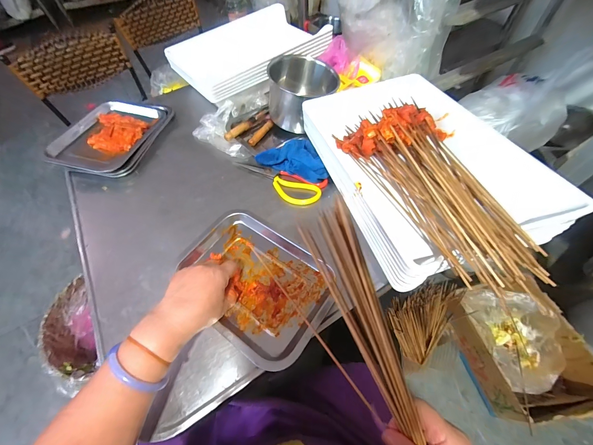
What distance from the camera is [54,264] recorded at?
45.84 inches

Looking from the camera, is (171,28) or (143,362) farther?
(171,28)

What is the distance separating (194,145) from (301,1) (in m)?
0.658

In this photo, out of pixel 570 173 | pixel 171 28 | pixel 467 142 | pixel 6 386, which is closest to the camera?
pixel 467 142

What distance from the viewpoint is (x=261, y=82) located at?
0.690m

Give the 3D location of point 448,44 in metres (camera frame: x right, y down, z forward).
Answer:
(0.726, -0.846, 1.231)

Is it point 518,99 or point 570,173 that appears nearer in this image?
point 570,173

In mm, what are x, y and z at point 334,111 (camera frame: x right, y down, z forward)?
(77, -225, 521)

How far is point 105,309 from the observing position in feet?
1.366

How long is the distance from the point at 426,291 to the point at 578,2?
1211mm

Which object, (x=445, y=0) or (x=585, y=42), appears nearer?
(x=445, y=0)

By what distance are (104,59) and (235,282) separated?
1203 mm

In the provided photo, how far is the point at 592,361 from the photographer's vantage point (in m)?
0.688

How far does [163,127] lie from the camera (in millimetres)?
667

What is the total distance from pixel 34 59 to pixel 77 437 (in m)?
1.268

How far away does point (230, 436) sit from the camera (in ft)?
1.434

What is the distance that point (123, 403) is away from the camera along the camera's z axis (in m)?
0.260

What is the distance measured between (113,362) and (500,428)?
3.196ft

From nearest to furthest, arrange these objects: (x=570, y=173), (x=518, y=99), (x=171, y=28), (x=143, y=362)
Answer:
(x=143, y=362)
(x=570, y=173)
(x=518, y=99)
(x=171, y=28)

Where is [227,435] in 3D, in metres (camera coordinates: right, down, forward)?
(-0.116, 0.360, 0.437)

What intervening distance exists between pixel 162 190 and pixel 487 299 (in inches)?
36.77

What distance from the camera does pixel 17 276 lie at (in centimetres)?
111.0

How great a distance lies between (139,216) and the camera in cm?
52.2
